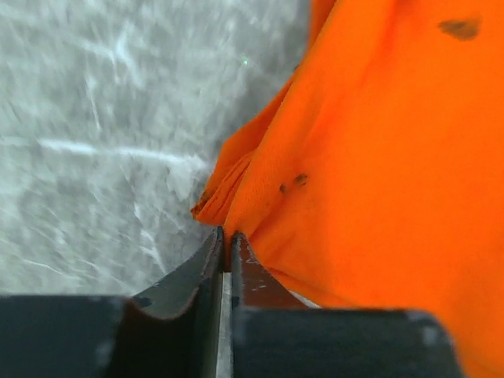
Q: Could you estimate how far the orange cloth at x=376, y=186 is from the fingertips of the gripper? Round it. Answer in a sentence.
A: The separation between the fingertips and the orange cloth measures 0.08 m.
